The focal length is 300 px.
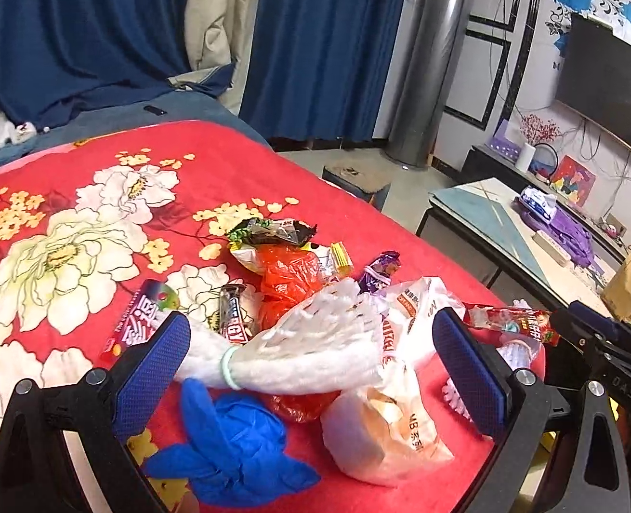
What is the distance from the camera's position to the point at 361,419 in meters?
0.118

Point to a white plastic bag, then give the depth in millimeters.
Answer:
(385,434), 115 millimeters

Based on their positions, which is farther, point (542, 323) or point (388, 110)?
point (388, 110)

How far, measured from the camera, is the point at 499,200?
1.018 meters

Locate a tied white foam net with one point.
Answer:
(308, 357)

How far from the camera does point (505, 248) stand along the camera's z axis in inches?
28.65

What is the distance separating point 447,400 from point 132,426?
0.206 meters

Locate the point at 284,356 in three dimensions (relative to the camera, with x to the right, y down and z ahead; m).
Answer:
(-0.013, 0.044, 0.125)

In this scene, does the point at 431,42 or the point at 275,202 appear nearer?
the point at 275,202

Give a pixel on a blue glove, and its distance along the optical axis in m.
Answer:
(231, 449), 0.118 m

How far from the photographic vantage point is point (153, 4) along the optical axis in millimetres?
872

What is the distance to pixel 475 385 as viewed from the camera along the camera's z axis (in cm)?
7.3

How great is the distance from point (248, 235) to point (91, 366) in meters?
0.162

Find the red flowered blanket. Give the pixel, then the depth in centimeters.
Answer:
(356, 227), 34.9 centimeters

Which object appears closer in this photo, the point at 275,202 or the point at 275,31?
the point at 275,202

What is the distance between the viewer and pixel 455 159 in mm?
2272

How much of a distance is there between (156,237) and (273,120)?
1738 millimetres

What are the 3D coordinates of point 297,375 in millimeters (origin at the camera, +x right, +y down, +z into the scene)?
(-8, 52, 122)

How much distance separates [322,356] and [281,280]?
10.0 cm

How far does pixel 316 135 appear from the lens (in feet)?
6.661

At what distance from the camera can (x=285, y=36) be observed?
1.392 metres
